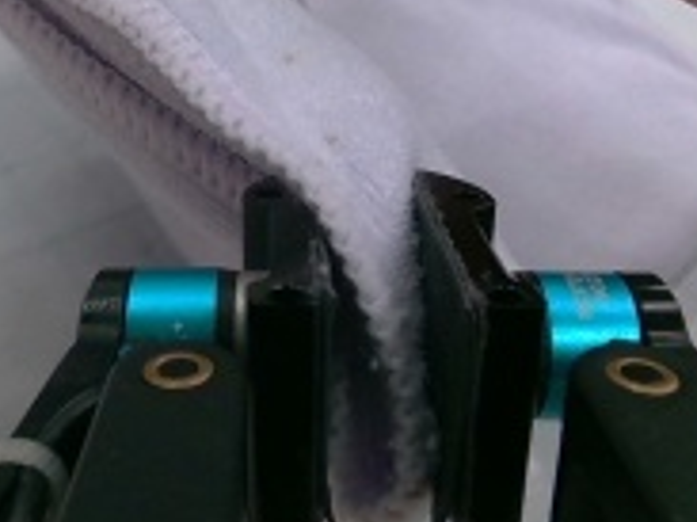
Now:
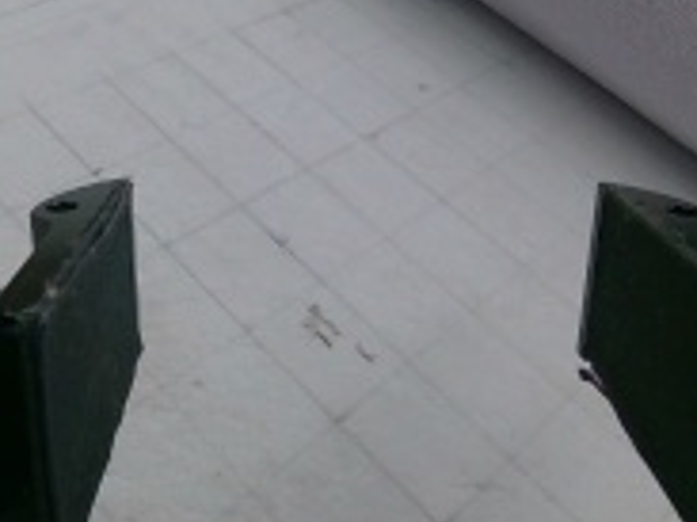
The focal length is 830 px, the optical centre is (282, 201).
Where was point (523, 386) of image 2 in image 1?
hidden
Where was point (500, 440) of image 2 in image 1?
hidden
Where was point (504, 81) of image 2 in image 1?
hidden
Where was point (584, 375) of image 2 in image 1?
hidden
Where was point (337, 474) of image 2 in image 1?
hidden
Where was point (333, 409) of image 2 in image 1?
hidden
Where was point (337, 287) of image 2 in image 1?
hidden
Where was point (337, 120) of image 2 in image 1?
hidden
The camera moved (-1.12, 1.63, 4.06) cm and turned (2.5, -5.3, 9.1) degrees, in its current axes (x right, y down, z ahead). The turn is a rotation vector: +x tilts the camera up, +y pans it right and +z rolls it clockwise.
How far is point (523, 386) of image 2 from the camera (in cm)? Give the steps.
In image 1: hidden, so can't triangulate
Estimated depth: about 15.4 cm
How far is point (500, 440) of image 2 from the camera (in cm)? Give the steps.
In image 1: hidden, so can't triangulate
Estimated depth: about 14.5 cm
